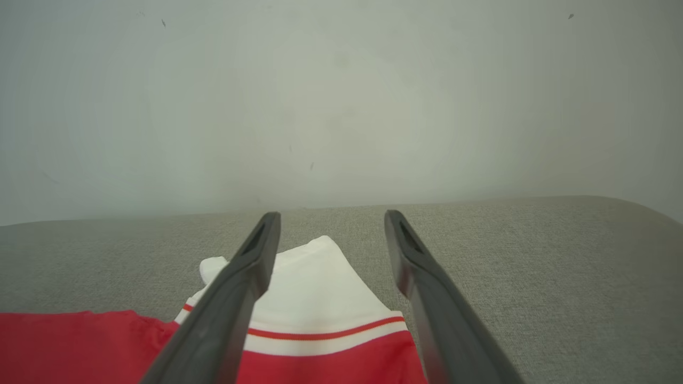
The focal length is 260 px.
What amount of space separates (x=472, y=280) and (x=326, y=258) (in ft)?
0.405

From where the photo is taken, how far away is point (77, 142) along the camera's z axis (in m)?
0.443

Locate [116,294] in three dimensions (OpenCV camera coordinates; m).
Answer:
(-0.183, 0.085, 0.204)

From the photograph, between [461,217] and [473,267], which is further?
[461,217]

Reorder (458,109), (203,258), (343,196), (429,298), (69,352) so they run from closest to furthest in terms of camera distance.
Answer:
(429,298) < (69,352) < (203,258) < (458,109) < (343,196)

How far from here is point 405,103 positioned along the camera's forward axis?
1.268 feet

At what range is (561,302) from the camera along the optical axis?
0.631ft

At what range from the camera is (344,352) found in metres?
0.167

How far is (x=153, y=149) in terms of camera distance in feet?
1.445

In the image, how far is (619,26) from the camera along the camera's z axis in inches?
12.54

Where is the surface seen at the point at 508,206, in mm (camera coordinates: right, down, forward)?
(206, 20, 318)

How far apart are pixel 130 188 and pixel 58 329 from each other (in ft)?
1.231

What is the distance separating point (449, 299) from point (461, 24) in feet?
1.263

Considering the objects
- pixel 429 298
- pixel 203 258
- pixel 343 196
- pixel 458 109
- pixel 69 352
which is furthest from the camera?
pixel 343 196

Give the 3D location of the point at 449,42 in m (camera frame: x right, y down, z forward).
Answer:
(0.144, -0.199, 0.345)

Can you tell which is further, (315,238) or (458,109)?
(458,109)

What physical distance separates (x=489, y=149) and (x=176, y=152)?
0.519 m

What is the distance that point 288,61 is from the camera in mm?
366

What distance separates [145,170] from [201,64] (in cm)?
22.8

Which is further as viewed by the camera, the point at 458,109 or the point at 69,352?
the point at 458,109

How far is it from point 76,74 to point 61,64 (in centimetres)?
2.6

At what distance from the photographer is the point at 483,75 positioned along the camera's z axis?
36.1cm

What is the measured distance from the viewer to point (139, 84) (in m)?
0.390
